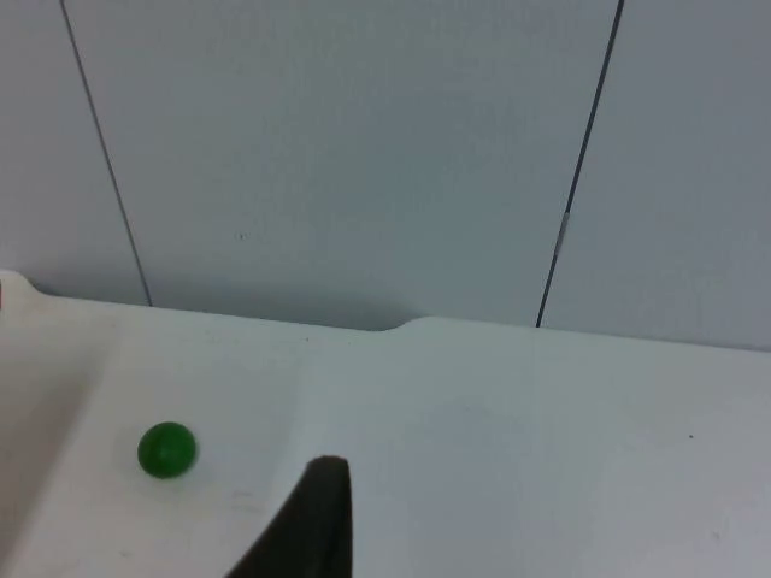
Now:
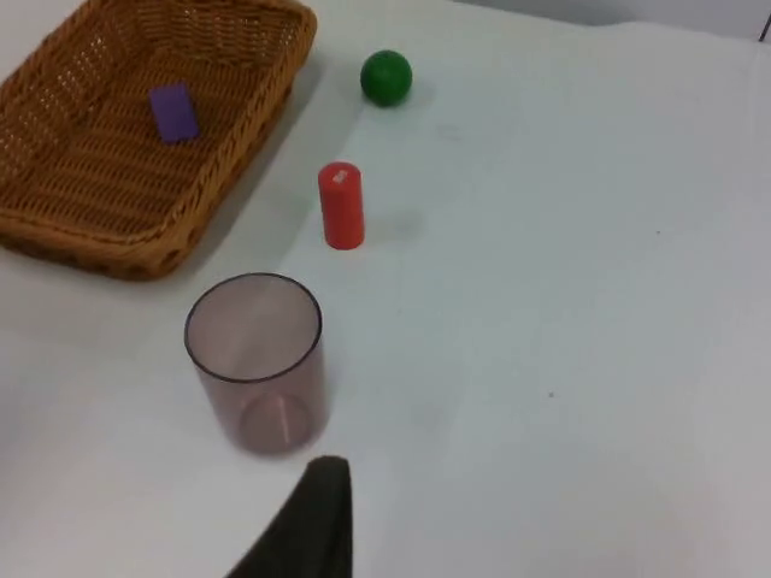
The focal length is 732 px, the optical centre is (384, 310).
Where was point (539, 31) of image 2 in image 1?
[328, 343]
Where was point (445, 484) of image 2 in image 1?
out of view
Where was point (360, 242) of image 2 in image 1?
out of view
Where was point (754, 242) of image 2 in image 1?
out of view
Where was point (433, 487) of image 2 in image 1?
out of view
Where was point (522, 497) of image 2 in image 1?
out of view
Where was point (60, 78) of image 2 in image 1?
out of view
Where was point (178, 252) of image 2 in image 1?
out of view
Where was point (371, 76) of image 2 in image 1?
[151, 457]
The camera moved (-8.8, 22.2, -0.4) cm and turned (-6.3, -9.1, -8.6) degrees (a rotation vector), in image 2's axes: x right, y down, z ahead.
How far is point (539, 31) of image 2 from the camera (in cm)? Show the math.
Match in image 1: (328, 343)
Lens distortion: small
Corrected for the turn = (328, 343) rotated by (6.3, 9.1, 8.6) degrees = (446, 263)
Shift in y = 263 − 31 = 232 px
Pixels from centre = 263 − 310 = -47 px
Depth = (focal length × move down − pixels from centre × move ahead) / shift = (732 × 22.2 − (-47) × (-0.4)) / 232 = (16250.4 − 18.8) / 232 = 16231.6 / 232 = 70.0 cm
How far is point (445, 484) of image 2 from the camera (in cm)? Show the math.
Match in image 1: out of view, so can't triangulate
Estimated depth ≈ 41.7 cm
